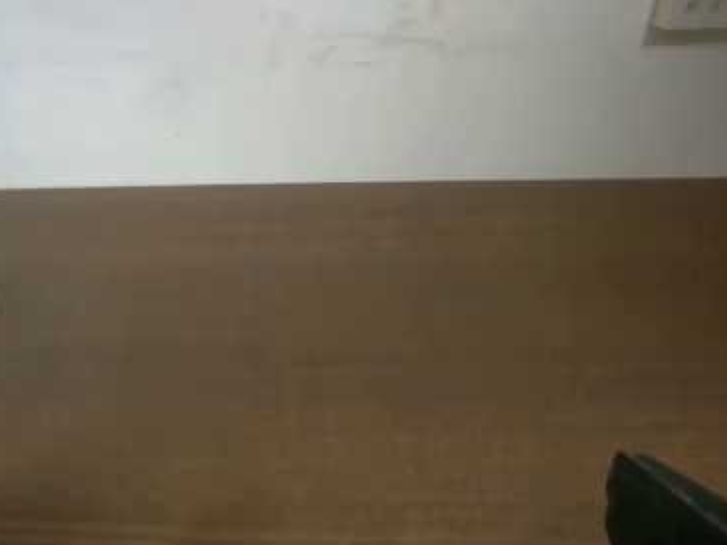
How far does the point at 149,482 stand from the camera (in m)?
0.303

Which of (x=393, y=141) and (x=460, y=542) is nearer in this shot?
(x=460, y=542)

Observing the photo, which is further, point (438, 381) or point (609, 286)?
point (609, 286)

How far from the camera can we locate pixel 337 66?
0.570 m

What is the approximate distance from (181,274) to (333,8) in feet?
0.865

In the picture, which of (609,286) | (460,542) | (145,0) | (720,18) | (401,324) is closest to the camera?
(460,542)

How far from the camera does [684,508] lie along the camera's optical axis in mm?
83

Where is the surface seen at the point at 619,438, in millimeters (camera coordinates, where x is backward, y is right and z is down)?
(-355, 130, 86)

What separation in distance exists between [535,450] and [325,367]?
122mm

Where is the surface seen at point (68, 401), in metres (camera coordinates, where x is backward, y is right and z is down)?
(-0.344, -0.166, 0.073)

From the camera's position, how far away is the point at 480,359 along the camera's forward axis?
404mm

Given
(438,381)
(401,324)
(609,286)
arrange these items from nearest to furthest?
(438,381) < (401,324) < (609,286)

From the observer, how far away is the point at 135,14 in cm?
52.4

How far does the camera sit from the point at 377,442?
0.339 m

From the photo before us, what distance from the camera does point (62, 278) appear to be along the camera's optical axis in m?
0.452

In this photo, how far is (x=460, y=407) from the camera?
366 millimetres

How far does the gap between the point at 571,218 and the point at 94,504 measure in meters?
0.447

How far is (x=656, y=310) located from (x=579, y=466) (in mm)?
170

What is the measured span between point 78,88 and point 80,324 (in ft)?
0.837

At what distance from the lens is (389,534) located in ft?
0.958

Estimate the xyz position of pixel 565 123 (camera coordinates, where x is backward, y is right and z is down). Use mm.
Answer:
(-627, 184, -139)

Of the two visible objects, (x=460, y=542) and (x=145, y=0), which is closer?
(x=460, y=542)

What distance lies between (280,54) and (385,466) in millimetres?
380
